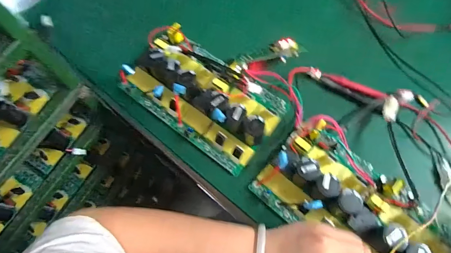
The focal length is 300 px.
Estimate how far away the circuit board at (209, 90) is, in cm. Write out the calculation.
Edges: (150, 31), (275, 128)
Actual size: about 24.2 cm
Size in the image = sqrt((275 - 150)^2 + (128 - 31)^2) = 158 px
Depth = focal length * actual size / size in the image = 300 * 24.2 / 158 = 45.9 cm
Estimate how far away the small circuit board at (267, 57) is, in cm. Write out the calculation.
Edges: (233, 69), (297, 43)
Actual size: about 11.0 cm
Size in the image = sqrt((297 - 233)^2 + (69 - 43)^2) = 69 px
Depth = focal length * actual size / size in the image = 300 * 11.0 / 69 = 47.8 cm
